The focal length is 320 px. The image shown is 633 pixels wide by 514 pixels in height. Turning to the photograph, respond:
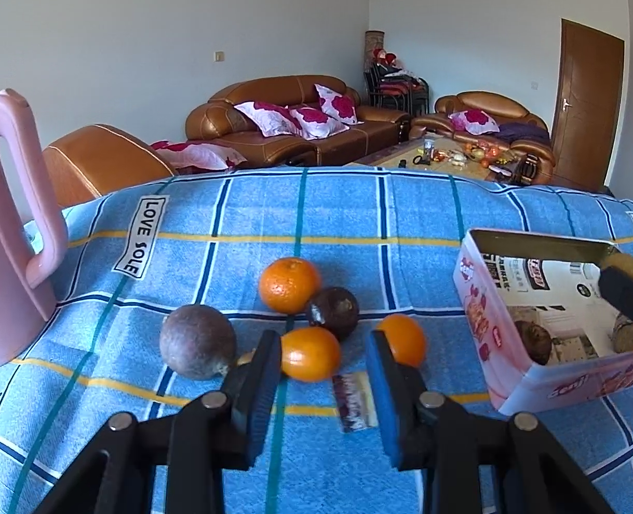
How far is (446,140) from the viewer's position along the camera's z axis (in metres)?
2.076

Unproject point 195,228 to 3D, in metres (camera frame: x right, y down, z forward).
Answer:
(-0.116, -0.027, 0.289)

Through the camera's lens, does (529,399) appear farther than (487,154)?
No

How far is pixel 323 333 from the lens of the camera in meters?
0.187

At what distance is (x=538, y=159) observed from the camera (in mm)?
2421

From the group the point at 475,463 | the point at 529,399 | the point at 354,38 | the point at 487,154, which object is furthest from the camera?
the point at 354,38

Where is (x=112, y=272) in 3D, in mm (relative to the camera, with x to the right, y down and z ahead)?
(-190, 14, 252)

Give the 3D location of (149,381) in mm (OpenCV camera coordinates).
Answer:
(-111, 82, 178)

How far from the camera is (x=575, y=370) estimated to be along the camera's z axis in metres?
0.128

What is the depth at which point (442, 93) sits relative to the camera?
3552mm

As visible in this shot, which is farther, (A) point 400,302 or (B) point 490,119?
(B) point 490,119

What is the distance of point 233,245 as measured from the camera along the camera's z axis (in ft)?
0.927

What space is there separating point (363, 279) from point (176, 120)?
242.3cm

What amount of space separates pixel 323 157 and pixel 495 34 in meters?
3.123

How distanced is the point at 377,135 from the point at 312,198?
2663mm

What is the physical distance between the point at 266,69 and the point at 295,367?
3.083 meters

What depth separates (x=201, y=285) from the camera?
10.27 inches

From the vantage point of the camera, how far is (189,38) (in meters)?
1.890

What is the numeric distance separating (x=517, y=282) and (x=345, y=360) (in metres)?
0.182

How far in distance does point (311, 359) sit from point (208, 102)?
259.8 centimetres

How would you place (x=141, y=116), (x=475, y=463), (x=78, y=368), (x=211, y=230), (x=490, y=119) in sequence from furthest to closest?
1. (x=490, y=119)
2. (x=141, y=116)
3. (x=211, y=230)
4. (x=78, y=368)
5. (x=475, y=463)

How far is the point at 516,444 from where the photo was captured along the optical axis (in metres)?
0.054
